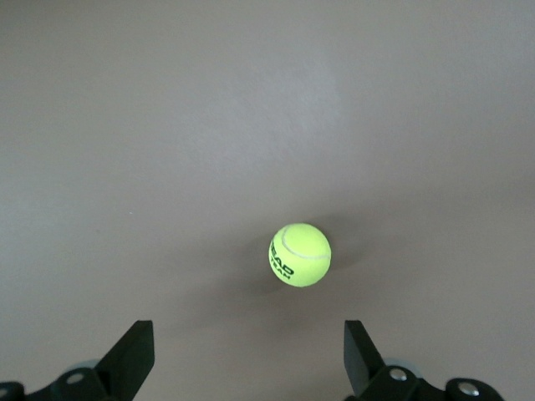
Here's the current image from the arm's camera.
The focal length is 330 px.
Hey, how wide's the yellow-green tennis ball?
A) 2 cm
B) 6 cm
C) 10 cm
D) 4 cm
B
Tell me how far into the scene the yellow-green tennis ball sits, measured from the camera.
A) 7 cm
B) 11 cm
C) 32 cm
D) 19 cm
C
